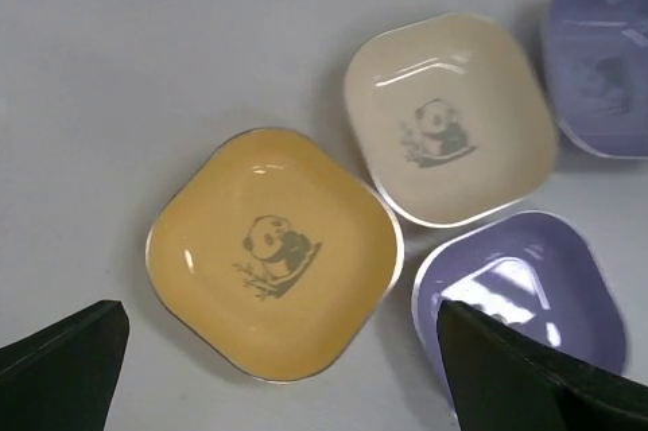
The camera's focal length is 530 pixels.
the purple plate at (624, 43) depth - 42.3cm
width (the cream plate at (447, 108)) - 13.6cm
